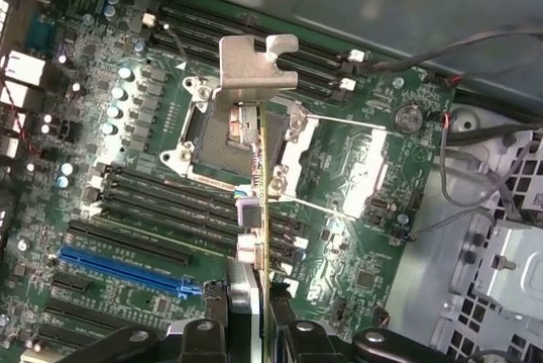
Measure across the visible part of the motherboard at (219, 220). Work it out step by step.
Physical size ≈ 29.2 cm
Opposite edges: (15, 162), (395, 271)
Size in pixels = √((395 − 15)² + (271 − 162)²) = 395 px
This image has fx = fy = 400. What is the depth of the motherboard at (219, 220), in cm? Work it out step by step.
Distance = focal length × physical size ÷ size in pixels = 400 × 29.2 ÷ 395 = 29.6 cm
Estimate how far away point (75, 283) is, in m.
0.289
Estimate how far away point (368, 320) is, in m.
0.299
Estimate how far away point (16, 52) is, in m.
0.266
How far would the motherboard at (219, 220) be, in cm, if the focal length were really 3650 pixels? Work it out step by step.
Distance = focal length × physical size ÷ size in pixels = 3650 × 29.2 ÷ 395 = 269.8 cm
